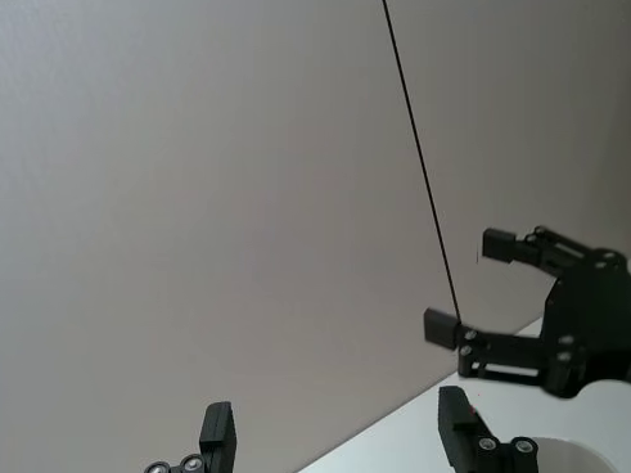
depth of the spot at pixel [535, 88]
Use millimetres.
618 millimetres
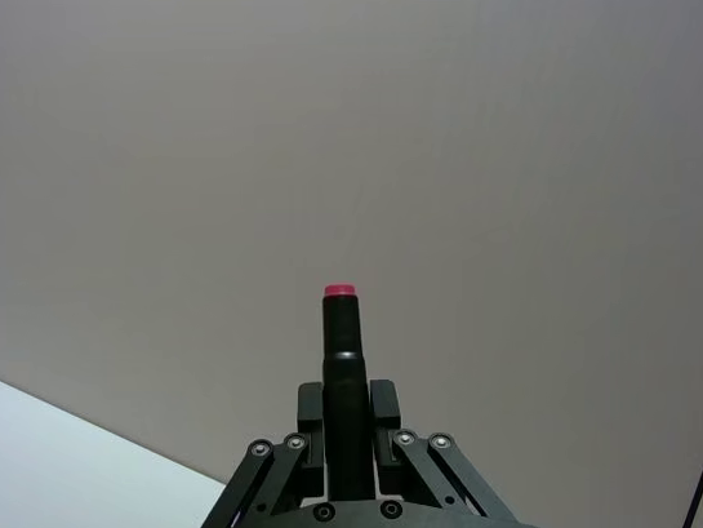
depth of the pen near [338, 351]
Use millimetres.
159 millimetres
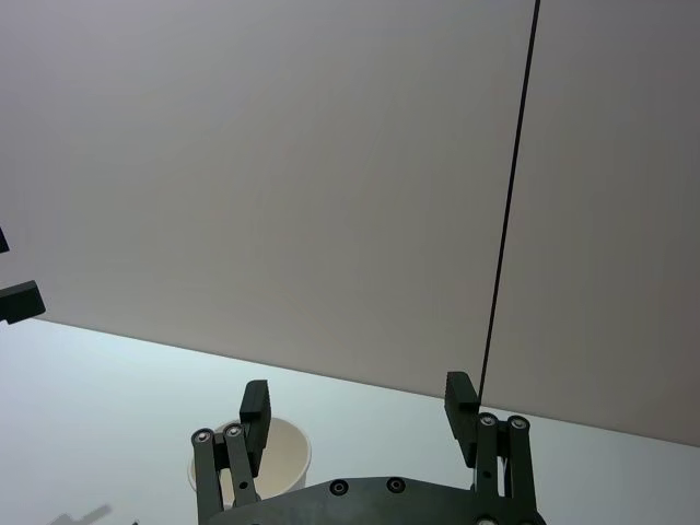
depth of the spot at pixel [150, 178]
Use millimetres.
566 millimetres
